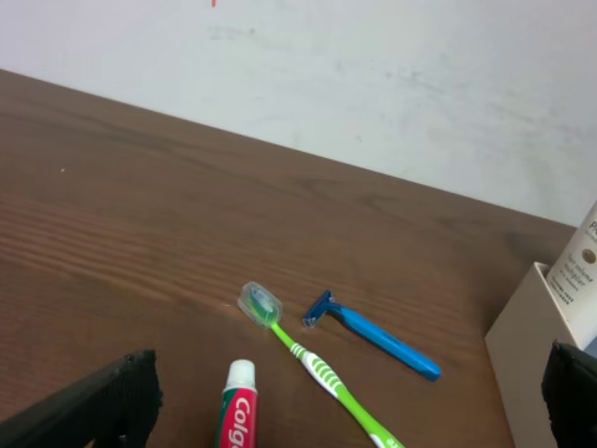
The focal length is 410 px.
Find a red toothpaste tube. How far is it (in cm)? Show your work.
Position in the image: (239, 393)
Edge pixels: (223, 403), (256, 404)
Size in the image = sqrt((256 - 223)**2 + (404 - 403)**2) = 33 px
Actual size ~ 1.9 cm
Depth = focal length * actual size / size in the image = 410 * 1.9 / 33 = 23.6 cm
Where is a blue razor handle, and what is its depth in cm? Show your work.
Position in the image: (356, 322)
Edge pixels: (330, 306), (439, 376)
Size in the image = sqrt((439 - 330)**2 + (376 - 306)**2) = 130 px
Actual size ~ 10.1 cm
Depth = focal length * actual size / size in the image = 410 * 10.1 / 130 = 31.9 cm
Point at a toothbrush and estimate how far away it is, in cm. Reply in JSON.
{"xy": [259, 304], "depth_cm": 31.5}
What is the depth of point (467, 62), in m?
0.535
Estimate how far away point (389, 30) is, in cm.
52.1
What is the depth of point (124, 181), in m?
0.429
